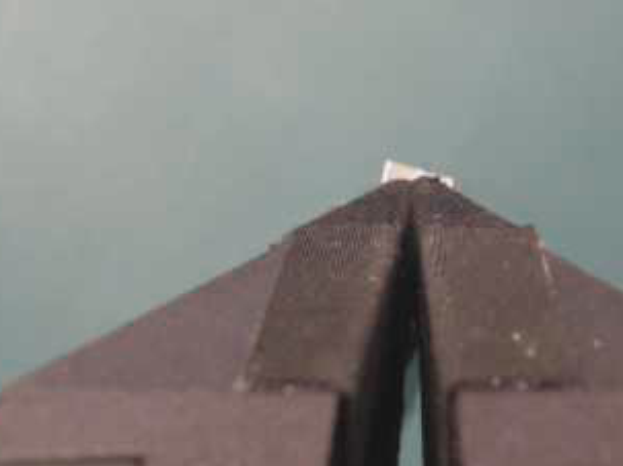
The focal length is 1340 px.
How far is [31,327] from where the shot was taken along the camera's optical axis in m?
0.228

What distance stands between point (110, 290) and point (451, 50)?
3.26 inches

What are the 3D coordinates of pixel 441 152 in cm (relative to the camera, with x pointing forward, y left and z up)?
(24.8, -2.4, 1.5)

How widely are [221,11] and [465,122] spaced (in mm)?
54

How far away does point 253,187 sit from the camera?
0.800 ft

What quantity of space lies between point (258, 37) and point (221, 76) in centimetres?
1.2

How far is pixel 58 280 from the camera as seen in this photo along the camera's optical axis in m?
0.233

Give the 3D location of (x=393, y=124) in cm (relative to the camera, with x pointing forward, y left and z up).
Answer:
(25.2, -1.6, 2.1)

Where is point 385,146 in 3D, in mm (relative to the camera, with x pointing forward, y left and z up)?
(249, -14, 16)

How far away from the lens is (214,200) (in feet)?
0.795

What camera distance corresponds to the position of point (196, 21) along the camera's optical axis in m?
0.265

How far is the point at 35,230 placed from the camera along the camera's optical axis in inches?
9.40

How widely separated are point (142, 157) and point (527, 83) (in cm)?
7.5

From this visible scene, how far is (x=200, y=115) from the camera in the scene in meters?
0.253

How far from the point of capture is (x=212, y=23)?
0.869ft

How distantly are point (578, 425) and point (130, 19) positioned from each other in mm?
201

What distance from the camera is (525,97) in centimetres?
25.6

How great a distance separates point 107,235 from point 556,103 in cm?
8.8
